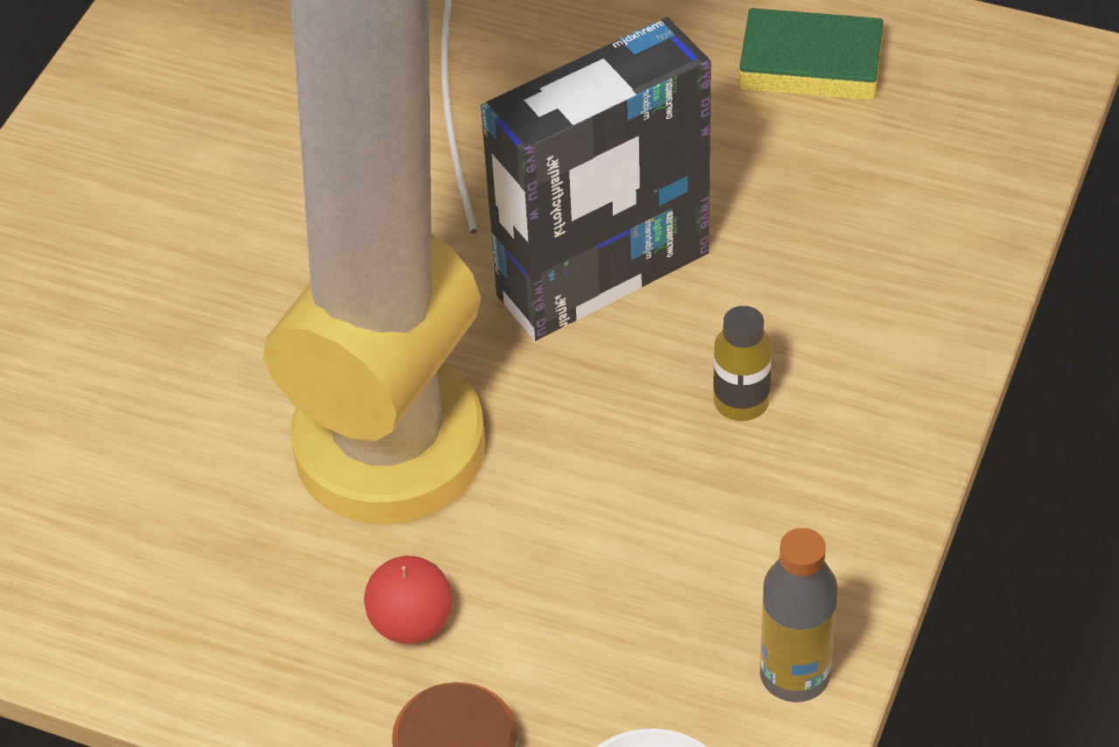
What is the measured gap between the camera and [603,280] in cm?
201.7

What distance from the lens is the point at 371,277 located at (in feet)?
5.71

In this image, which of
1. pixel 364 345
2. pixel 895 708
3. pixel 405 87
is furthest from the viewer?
pixel 895 708

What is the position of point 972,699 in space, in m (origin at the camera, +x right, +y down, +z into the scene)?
(0.409, 0.322, 2.563)

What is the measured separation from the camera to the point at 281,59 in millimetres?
2234

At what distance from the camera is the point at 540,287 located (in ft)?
6.49

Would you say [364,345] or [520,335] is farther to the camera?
[520,335]

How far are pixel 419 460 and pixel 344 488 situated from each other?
0.06 meters

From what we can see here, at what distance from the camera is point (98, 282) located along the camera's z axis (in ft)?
6.82

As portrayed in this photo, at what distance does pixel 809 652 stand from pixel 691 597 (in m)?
0.13

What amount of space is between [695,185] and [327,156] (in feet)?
1.42

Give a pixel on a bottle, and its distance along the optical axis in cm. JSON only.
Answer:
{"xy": [742, 365], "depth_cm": 191.4}

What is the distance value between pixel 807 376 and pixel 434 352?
323 millimetres

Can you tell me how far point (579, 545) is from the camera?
1896mm

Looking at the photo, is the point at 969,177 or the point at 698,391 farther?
the point at 969,177

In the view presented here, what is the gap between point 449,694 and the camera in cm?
177.7

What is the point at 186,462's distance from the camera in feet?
6.43

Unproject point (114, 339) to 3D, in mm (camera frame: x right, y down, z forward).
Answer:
(-350, -26, 2039)
